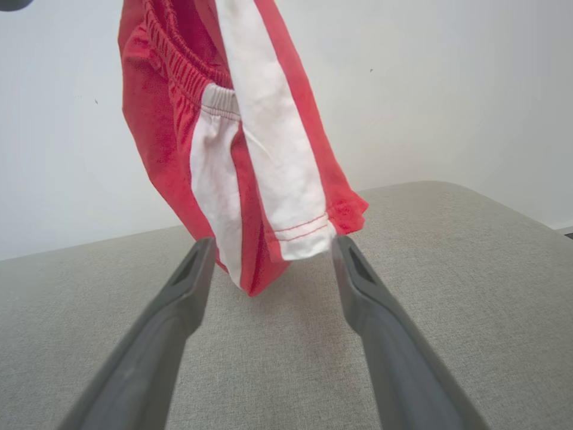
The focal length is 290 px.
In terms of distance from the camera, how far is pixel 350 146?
0.67 m

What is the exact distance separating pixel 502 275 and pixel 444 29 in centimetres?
54.8

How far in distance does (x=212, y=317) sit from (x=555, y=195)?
2.951 feet

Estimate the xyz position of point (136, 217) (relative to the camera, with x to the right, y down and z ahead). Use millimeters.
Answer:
(-363, 6, 700)

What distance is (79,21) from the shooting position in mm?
566

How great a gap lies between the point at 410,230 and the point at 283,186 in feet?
0.94

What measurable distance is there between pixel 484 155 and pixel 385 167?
237 millimetres

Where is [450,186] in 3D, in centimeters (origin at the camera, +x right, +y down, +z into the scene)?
(29.5, -5.1, 52.8)

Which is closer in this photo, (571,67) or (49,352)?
(49,352)

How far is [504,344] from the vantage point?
0.21 metres

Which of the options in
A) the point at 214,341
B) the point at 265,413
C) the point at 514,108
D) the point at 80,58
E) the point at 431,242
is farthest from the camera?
the point at 514,108

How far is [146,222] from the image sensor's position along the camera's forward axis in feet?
2.31

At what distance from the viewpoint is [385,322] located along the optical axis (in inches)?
2.93

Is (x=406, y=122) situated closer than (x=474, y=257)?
No

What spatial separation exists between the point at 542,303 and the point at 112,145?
0.76 m

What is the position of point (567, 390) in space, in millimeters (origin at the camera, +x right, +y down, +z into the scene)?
(184, 114, 174)

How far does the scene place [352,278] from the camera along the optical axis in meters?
0.09

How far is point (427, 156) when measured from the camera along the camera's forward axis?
0.69 m

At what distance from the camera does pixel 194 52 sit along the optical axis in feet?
0.58

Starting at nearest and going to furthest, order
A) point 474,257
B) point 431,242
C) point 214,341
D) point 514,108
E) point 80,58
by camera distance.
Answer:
point 214,341 → point 474,257 → point 431,242 → point 80,58 → point 514,108

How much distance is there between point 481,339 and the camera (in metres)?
0.22

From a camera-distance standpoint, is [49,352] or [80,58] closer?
[49,352]

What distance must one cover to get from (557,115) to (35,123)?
1159mm
